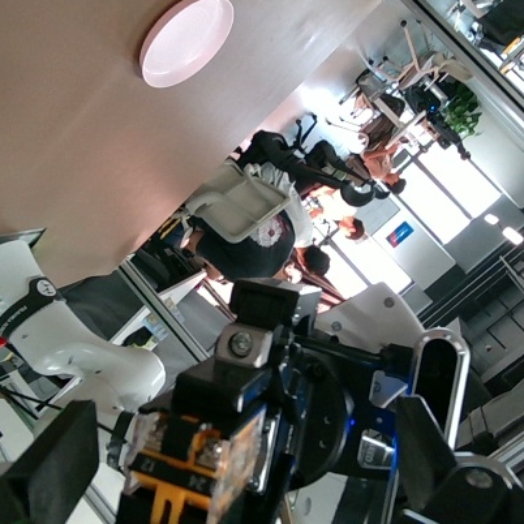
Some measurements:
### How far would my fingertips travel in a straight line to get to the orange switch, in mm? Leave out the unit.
30

